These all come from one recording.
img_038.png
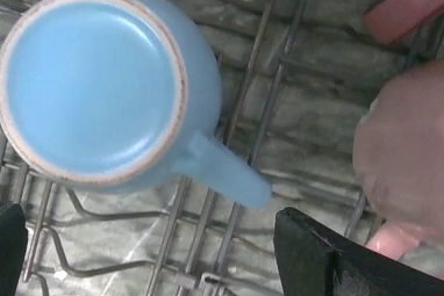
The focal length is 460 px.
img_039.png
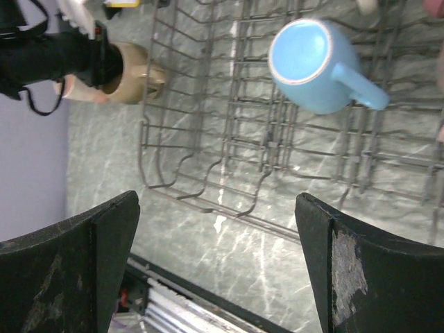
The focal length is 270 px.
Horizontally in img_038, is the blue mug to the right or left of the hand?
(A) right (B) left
(B) left
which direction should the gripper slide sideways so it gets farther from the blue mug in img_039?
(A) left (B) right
(A) left
